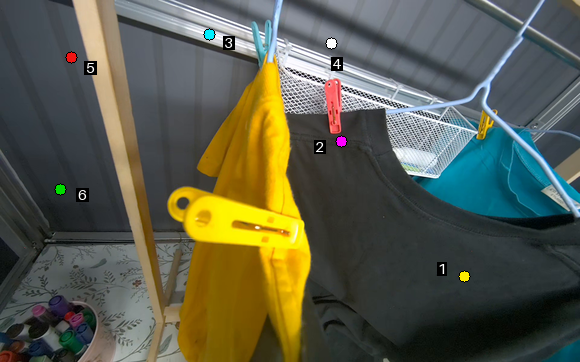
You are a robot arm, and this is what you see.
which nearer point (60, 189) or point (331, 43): point (331, 43)
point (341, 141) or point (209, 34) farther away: point (209, 34)
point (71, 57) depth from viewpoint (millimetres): 278
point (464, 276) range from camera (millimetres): 250
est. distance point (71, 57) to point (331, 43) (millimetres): 376
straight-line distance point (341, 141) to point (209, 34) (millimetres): 227
